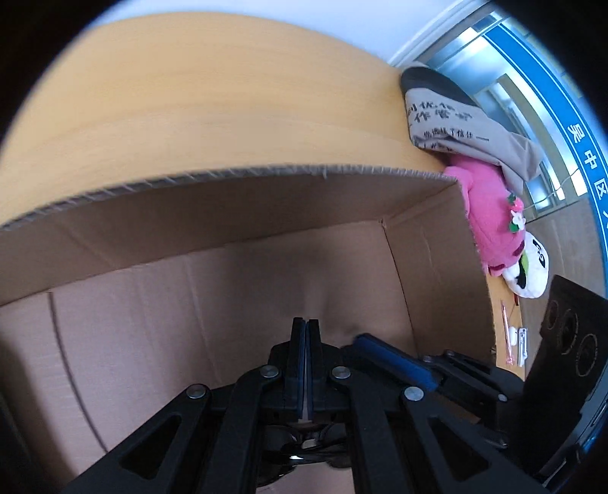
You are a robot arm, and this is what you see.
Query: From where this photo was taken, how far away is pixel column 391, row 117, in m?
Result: Roughly 0.320 m.
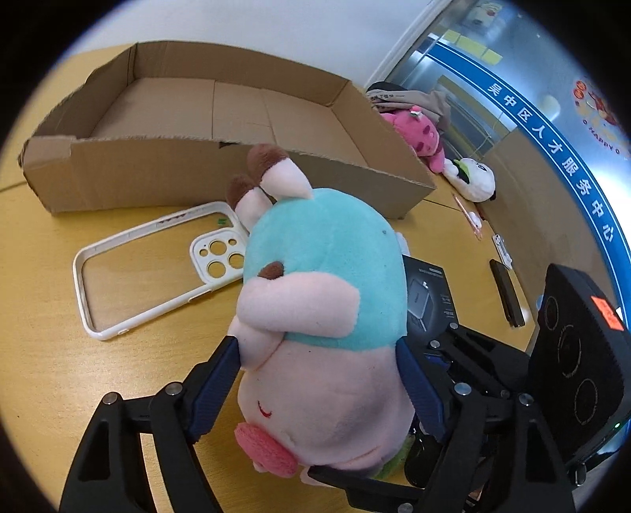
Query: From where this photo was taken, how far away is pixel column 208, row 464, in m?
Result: Roughly 0.107 m.
